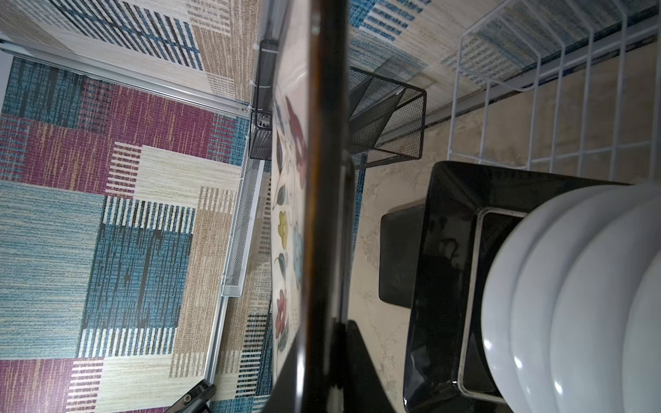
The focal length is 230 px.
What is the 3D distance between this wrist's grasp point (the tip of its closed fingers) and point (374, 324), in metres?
0.602

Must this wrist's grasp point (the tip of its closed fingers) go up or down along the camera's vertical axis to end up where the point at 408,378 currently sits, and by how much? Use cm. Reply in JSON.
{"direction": "down", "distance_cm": 9.2}

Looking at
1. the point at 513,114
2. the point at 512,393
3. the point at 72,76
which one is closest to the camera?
the point at 512,393

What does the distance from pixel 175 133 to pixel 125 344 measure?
0.567 meters

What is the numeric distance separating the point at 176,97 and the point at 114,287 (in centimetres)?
51.6

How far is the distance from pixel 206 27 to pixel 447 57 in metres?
0.412

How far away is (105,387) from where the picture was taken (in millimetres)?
628

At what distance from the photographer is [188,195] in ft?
2.254

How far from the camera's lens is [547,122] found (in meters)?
0.328

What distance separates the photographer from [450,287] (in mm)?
196

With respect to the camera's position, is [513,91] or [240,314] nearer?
[513,91]

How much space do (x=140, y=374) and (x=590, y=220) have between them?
969mm

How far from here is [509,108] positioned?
382mm

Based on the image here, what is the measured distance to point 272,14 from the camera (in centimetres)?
29.5

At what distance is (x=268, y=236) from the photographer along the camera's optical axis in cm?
77.2

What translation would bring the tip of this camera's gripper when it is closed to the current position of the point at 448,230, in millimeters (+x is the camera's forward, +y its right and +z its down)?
(104, 104, -30)

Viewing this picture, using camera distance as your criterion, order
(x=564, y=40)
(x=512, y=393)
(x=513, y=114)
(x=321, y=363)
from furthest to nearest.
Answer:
1. (x=513, y=114)
2. (x=564, y=40)
3. (x=512, y=393)
4. (x=321, y=363)

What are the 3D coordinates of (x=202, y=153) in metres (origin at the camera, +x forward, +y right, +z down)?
(0.697, -0.373, -0.142)

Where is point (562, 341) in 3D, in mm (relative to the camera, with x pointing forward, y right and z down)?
(142, 145, 78)

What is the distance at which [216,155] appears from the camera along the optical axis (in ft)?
2.332

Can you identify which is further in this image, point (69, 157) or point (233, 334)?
point (233, 334)

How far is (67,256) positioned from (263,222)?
49.0cm

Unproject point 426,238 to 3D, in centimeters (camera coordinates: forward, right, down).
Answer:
(20.5, 8.8, 2.8)

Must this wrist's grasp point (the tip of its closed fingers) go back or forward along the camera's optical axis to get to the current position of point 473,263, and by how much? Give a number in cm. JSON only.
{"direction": "forward", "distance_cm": 9.6}

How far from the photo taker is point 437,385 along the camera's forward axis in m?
0.196

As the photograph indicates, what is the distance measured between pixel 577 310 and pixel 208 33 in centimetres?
56.9
